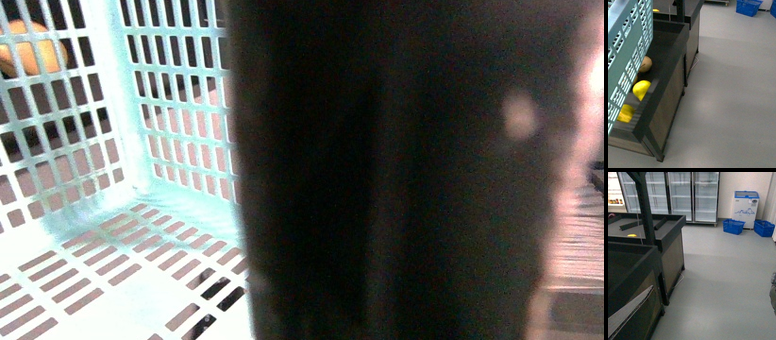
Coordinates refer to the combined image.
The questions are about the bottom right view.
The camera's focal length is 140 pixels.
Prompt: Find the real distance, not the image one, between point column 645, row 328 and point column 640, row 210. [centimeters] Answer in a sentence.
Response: Point column 645, row 328 and point column 640, row 210 are 93.5 cm apart.

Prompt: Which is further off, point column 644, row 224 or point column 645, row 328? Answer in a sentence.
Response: For point column 644, row 224 versus point column 645, row 328, the deeper object is point column 644, row 224.

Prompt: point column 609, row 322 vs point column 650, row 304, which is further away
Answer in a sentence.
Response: Ranking point column 609, row 322 and point column 650, row 304 by depth, the farther comes out as point column 650, row 304.

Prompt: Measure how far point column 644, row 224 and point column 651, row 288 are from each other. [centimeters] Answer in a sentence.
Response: Going straight from point column 644, row 224 to point column 651, row 288 covers 91.8 cm.

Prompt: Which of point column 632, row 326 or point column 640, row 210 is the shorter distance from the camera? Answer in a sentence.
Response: Depth-wise, of point column 632, row 326 and point column 640, row 210, the nearer is point column 632, row 326.

